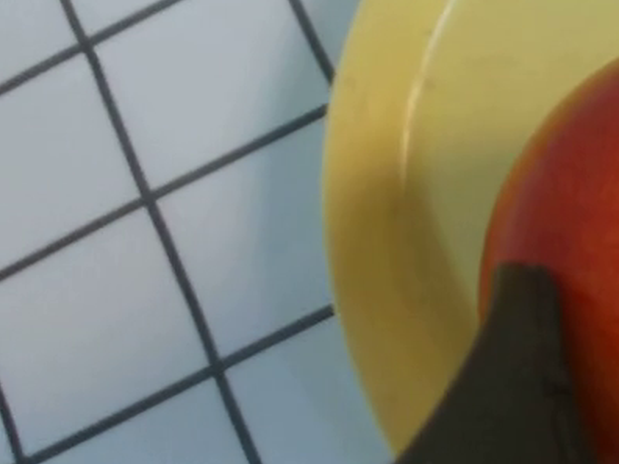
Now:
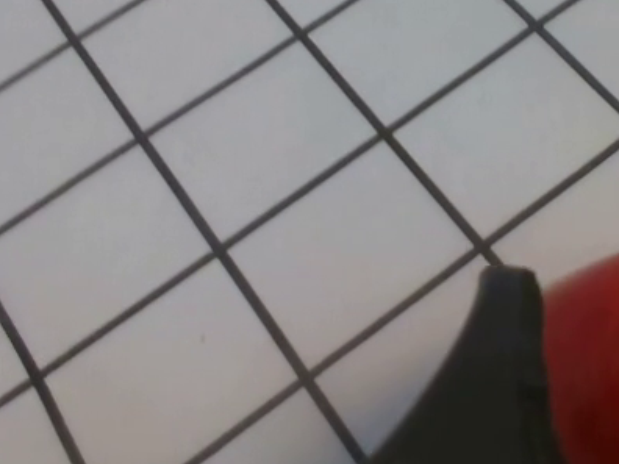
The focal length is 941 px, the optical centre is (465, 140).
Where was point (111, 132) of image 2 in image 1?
out of view
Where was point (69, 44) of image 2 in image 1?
out of view
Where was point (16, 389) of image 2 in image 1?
out of view
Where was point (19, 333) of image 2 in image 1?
out of view
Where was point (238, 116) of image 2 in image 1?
out of view
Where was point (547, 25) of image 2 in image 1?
out of view
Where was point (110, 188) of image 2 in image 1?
out of view
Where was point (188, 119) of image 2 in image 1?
out of view
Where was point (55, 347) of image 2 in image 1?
out of view
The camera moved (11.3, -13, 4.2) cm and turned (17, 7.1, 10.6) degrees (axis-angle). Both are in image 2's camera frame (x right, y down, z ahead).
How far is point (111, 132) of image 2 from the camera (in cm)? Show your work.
Same point in image 1: out of view, so can't triangulate
Depth ≈ 24.0 cm
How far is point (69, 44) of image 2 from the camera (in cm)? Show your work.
Same point in image 1: out of view, so can't triangulate
Depth ≈ 25.5 cm
